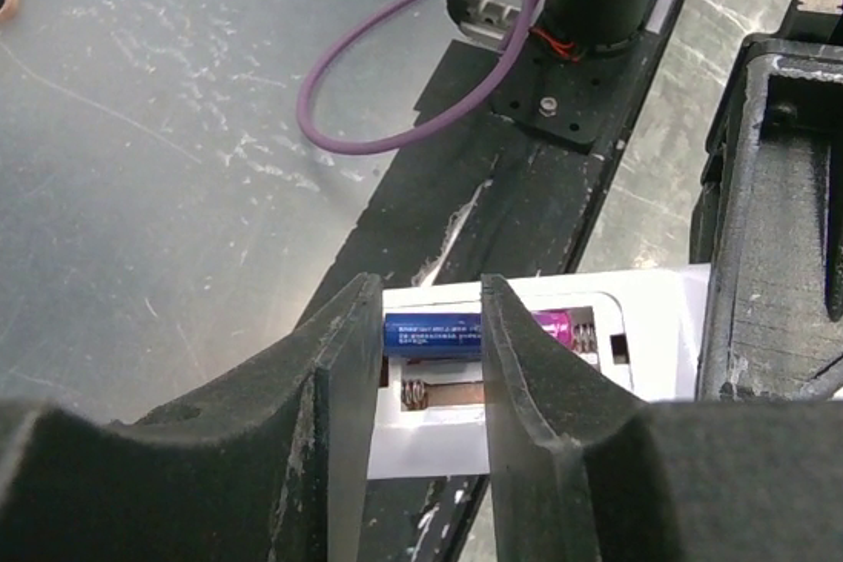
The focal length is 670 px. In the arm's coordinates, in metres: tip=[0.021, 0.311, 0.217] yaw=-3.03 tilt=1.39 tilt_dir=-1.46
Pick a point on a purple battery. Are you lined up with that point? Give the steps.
Purple battery: at (421, 333)
Where the gripper would land, going straight down: (429, 300)
Gap right in the image ≈ -0.001 m
Gap up in the image ≈ -0.009 m
Image right, in the arm's axes = (cos(yaw), sin(yaw)) = (cos(-3.03), sin(-3.03)) = (-0.994, -0.111)
Image up, in the arm's axes = (-sin(yaw), cos(yaw)) = (0.111, -0.994)
Move = gap right * image right + gap up * image up = -0.001 * (-0.994, -0.111) + (-0.009) * (0.111, -0.994) = (0.000, 0.009) m
Goal = tip + move = (0.021, 0.311) + (0.000, 0.009) = (0.021, 0.320) m
Distance to move = sqrt(0.000^2 + 0.009^2) = 0.009 m
Lined up (within 0.02 m)? 0.009 < 0.02, so yes
